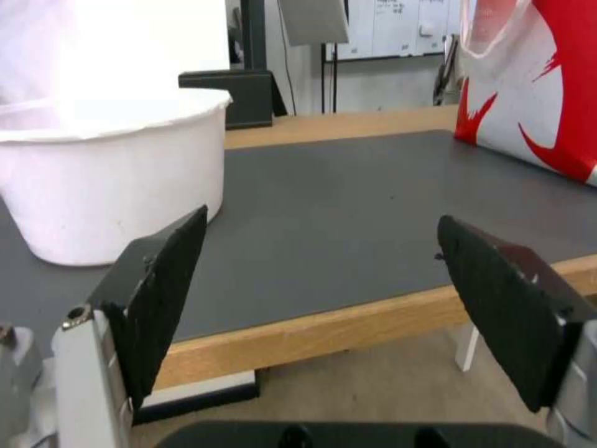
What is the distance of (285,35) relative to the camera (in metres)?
2.819

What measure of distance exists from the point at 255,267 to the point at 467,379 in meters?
1.225

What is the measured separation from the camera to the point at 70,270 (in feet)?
0.883

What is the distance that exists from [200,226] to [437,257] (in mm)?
221

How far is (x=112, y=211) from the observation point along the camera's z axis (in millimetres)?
256

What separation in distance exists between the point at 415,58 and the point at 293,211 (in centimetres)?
317.6

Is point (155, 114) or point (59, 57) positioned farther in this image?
point (59, 57)

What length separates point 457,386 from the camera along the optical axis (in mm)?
1154

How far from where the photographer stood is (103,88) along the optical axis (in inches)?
28.81

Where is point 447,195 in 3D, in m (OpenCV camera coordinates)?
(0.184, -0.029, 0.372)

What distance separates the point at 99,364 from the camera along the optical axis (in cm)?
6.6

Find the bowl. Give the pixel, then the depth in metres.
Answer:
[106,180], 0.242 metres

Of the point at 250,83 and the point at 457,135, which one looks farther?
the point at 250,83

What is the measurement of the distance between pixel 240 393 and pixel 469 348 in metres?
0.906

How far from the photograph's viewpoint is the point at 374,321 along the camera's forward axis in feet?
0.748

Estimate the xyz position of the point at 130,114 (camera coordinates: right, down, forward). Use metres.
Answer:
(-0.226, -0.112, 0.402)

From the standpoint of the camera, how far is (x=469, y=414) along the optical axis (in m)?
1.070

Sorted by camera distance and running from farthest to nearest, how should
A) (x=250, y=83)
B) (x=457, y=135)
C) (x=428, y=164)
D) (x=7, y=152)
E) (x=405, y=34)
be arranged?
(x=405, y=34)
(x=250, y=83)
(x=457, y=135)
(x=428, y=164)
(x=7, y=152)
